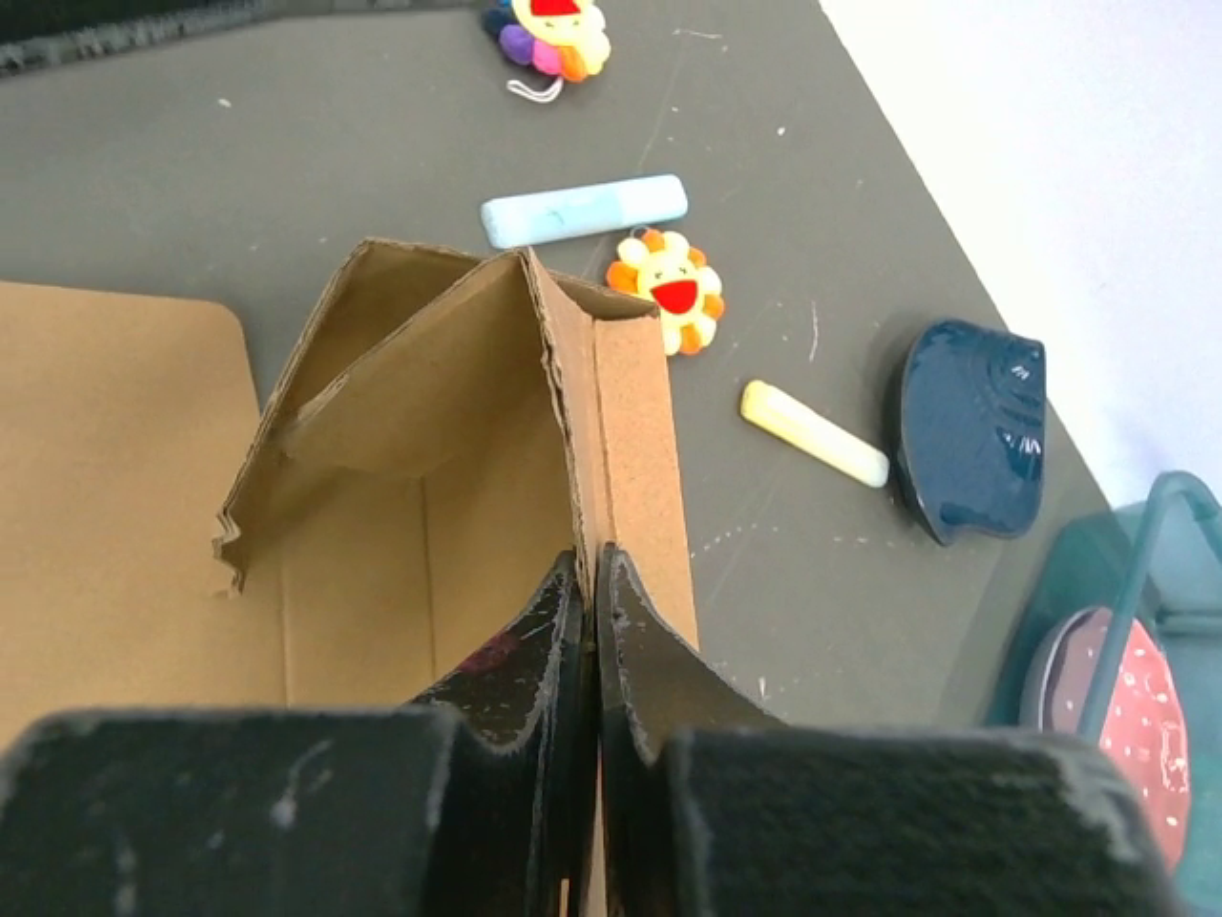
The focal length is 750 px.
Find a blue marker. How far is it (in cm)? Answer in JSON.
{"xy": [638, 201], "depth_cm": 38.8}
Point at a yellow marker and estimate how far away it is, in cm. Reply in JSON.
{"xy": [770, 409], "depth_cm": 42.0}
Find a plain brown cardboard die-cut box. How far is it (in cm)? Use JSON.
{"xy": [396, 507], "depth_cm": 30.5}
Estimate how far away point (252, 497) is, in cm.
25.8
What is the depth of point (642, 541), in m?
0.152
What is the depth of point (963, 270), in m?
0.584
